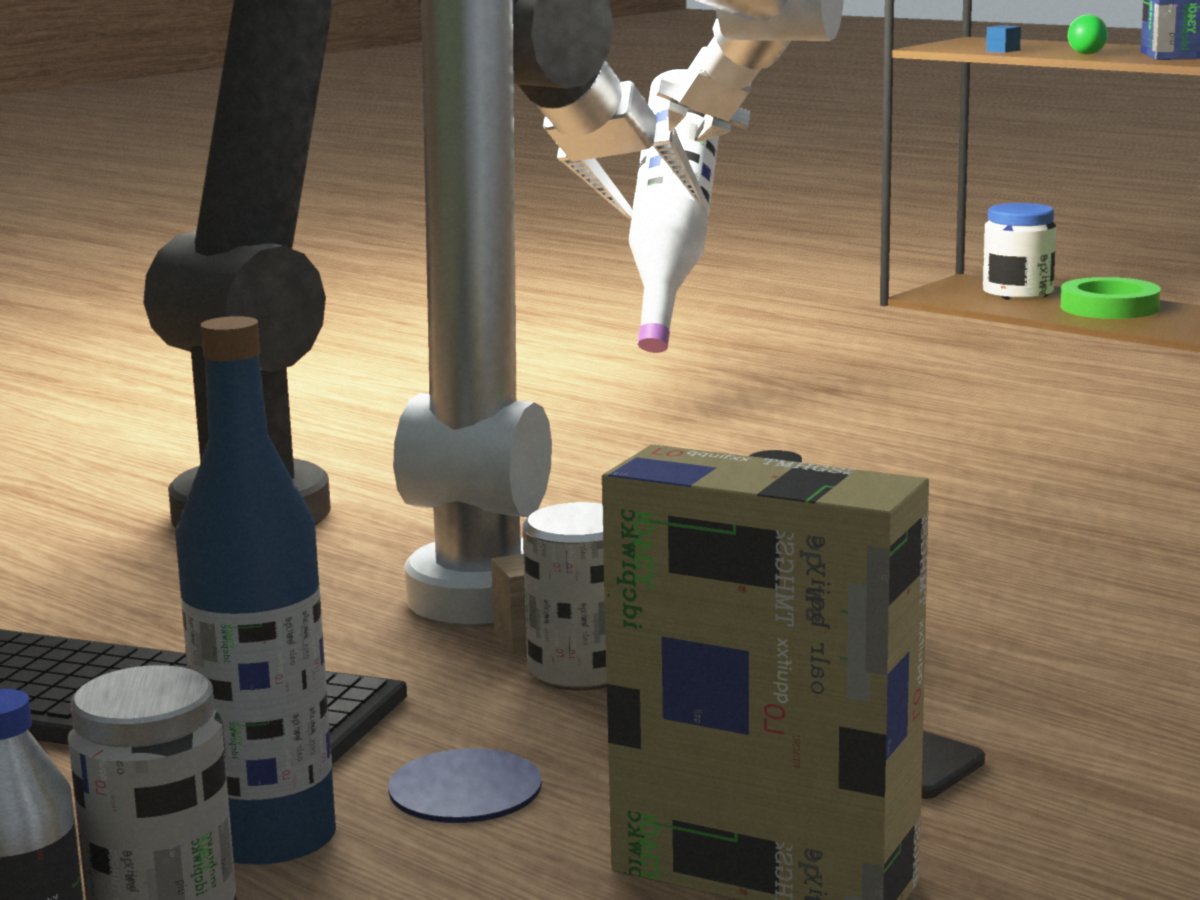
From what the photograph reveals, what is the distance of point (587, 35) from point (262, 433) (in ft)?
2.564

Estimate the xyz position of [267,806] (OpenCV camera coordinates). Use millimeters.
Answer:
(-184, 197, 1118)

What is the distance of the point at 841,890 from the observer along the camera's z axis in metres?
1.045

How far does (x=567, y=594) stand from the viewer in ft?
4.340

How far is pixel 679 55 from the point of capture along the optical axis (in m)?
5.195

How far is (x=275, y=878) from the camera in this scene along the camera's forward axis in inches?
43.77

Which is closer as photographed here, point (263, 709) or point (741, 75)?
point (263, 709)

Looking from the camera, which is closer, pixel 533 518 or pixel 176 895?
pixel 176 895

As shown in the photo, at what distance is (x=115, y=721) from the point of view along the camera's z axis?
3.153 feet

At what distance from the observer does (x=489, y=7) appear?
1.376 metres

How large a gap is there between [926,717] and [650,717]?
288mm

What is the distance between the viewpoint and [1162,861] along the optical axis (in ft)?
3.629

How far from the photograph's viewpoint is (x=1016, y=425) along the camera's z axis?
191.7 cm

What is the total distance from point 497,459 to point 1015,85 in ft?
10.693

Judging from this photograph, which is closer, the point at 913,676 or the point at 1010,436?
the point at 913,676

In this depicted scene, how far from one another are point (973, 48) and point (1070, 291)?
300 mm

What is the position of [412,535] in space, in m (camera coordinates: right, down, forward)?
(-0.154, 0.070, 1.655)
